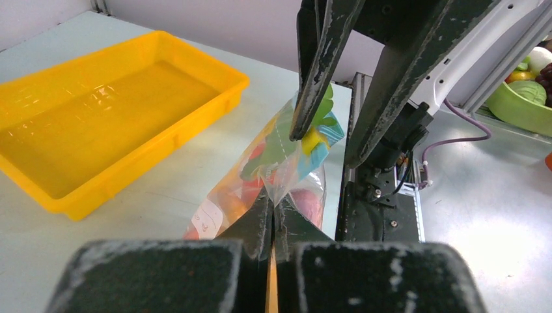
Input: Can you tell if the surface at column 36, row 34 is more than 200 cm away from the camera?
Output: no
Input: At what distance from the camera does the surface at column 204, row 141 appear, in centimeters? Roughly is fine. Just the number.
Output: 49
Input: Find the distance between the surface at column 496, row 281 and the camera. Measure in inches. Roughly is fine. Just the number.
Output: 16
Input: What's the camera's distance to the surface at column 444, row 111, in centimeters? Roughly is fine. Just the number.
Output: 69
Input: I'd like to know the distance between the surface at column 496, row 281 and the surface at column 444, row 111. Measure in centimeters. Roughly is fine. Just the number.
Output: 42
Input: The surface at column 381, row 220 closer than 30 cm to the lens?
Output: no
